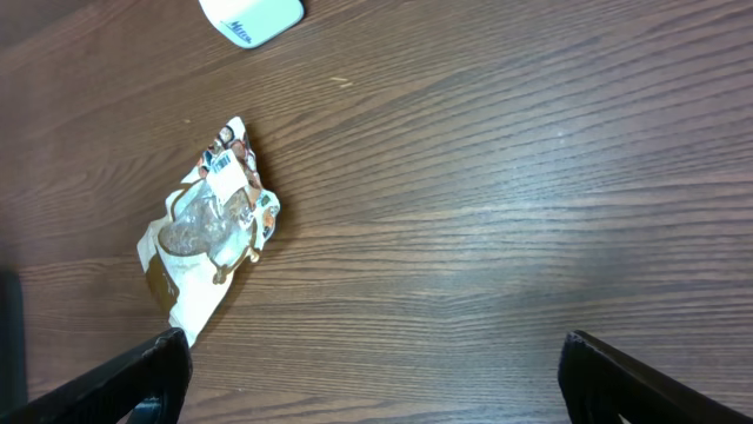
Q: How far to the side of the end effector does the packet lie?
A: left 17.0 cm
Q: How far forward of the tool tip is the packet, along the tool axis?
A: about 28.2 cm
